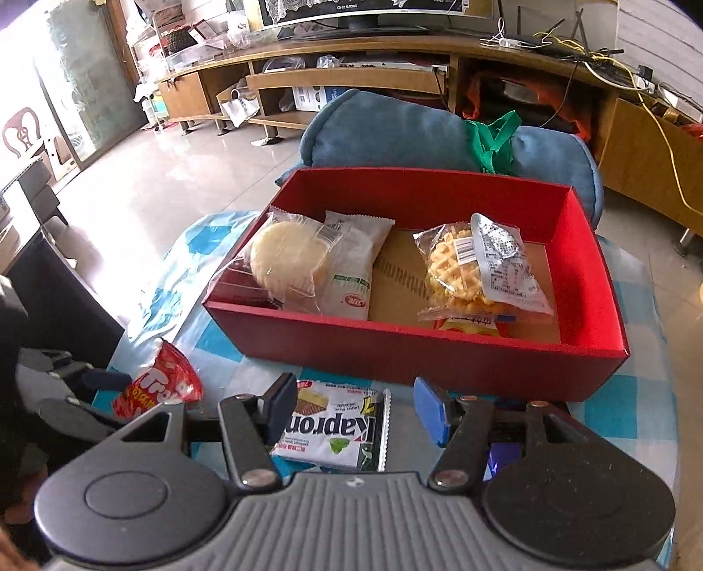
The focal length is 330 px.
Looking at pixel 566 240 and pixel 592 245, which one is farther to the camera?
pixel 566 240

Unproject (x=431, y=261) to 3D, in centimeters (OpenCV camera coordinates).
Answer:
(6.2, -3.6, 26.1)

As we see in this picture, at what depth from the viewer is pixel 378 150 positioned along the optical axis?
0.310 meters

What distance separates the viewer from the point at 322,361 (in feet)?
0.766

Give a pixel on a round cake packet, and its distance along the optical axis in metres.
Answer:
(286, 259), 0.221 metres

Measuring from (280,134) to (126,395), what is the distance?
1.204 meters

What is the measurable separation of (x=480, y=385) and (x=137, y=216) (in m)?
1.298

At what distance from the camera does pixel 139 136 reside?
5.914 ft

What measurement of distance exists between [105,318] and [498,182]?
0.500m

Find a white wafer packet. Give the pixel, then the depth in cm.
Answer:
(338, 431), 20.2 cm

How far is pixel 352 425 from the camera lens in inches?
8.00

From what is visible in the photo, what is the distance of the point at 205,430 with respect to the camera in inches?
3.20

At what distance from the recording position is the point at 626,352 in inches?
5.59

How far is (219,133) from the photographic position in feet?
4.369

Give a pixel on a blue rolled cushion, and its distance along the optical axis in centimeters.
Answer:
(440,131), 33.2 centimeters

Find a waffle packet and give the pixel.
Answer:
(475, 272)

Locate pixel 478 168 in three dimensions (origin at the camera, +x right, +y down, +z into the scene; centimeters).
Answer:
(13.7, -15.3, 32.3)

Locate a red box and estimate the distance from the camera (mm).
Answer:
(440, 356), 187 mm

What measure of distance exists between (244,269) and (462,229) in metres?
0.179

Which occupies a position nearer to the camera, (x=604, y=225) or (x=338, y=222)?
(x=338, y=222)

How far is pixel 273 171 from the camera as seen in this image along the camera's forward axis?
995 millimetres
